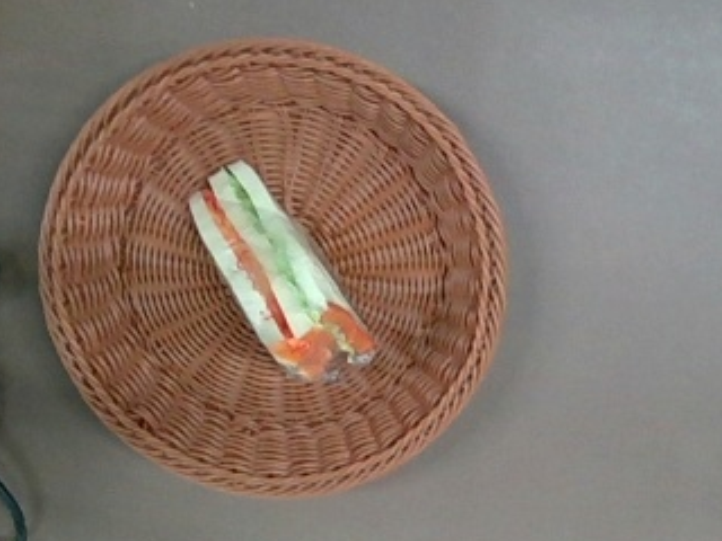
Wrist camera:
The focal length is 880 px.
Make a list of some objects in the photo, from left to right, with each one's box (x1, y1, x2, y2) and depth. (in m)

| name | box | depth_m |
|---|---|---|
| round wicker basket | [41, 41, 508, 498] | 0.601 |
| wrapped sandwich | [190, 162, 375, 381] | 0.507 |

